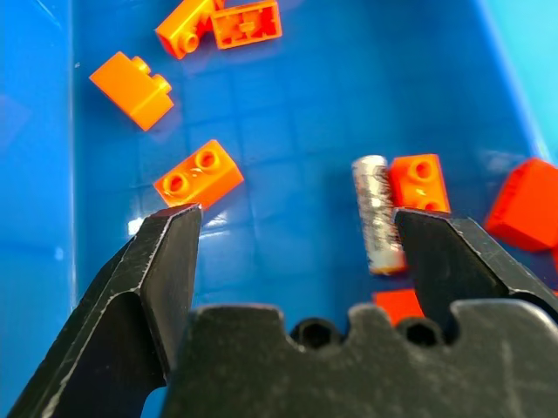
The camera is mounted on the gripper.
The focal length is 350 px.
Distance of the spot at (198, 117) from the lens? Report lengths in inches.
6.4 inches

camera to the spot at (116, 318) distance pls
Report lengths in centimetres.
5.9 centimetres

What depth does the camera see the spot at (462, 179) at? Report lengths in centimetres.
14.1 centimetres

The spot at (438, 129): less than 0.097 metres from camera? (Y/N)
N

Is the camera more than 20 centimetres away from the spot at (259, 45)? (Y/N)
N

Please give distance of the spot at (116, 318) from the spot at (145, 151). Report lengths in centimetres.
11.5 centimetres

